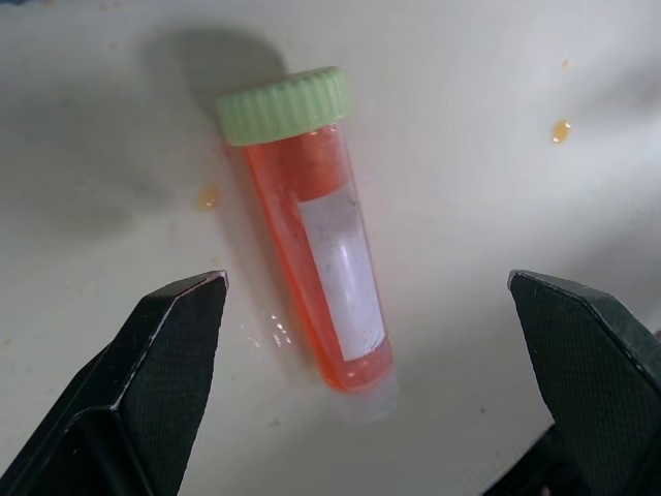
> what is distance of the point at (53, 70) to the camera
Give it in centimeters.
9.8 centimeters
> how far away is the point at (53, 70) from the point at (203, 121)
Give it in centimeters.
3.7 centimeters
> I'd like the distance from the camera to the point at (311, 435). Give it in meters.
0.171 meters
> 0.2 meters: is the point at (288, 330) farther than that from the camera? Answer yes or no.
no
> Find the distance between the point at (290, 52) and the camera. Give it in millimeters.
122 millimeters
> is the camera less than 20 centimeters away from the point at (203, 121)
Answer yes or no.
yes
